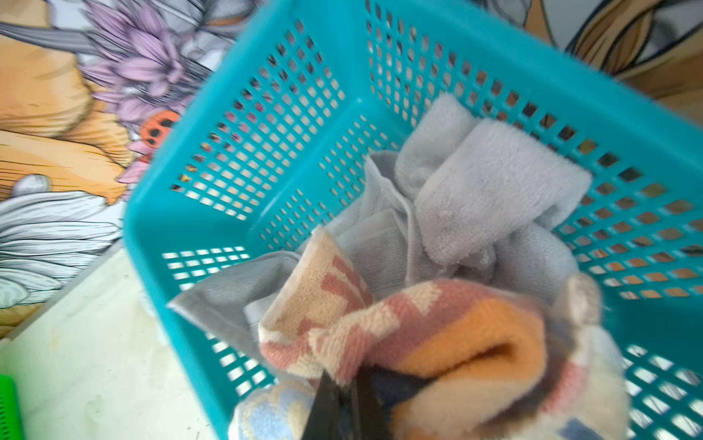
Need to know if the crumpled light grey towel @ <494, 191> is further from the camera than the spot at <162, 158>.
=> no
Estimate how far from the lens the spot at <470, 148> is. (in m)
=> 0.137m
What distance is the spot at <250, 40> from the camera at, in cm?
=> 18.0cm
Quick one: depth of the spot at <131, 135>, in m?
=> 0.266m
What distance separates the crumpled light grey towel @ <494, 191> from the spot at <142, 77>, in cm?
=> 30.6cm
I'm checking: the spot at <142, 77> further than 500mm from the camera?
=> no
